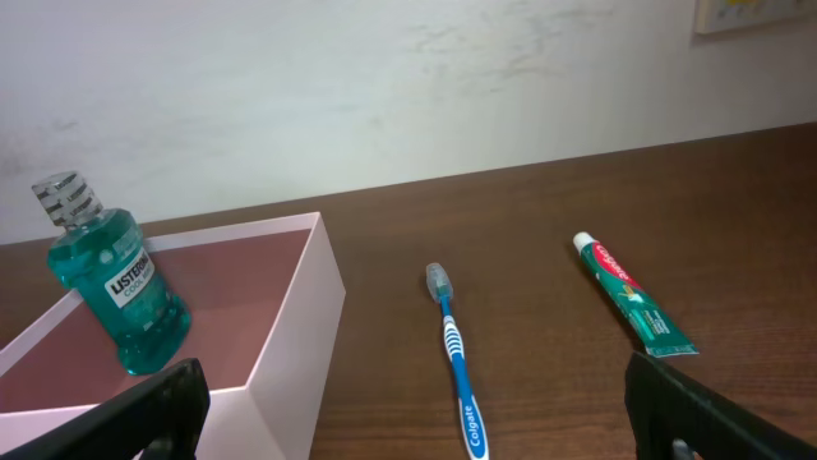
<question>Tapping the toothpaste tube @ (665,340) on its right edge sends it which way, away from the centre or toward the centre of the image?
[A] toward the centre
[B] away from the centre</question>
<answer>A</answer>
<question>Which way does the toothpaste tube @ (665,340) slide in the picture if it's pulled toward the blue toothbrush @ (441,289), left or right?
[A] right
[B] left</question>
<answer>B</answer>
